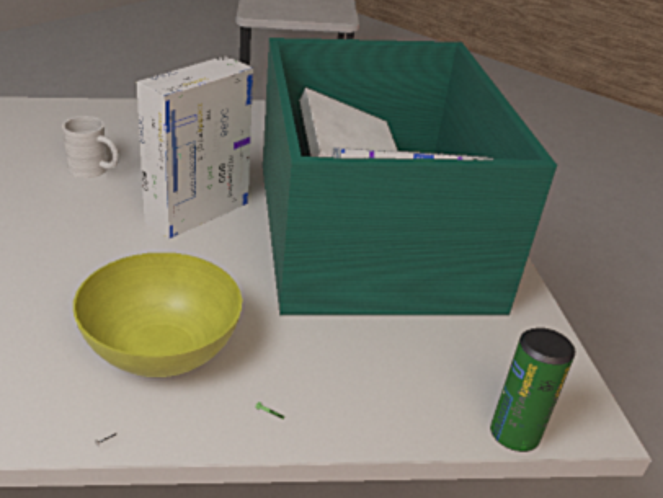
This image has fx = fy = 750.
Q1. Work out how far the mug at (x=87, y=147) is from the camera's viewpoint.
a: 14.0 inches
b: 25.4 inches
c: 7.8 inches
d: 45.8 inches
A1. d

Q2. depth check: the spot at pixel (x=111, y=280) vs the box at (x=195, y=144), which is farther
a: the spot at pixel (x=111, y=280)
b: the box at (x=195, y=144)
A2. b

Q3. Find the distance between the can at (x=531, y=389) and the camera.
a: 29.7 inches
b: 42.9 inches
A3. a

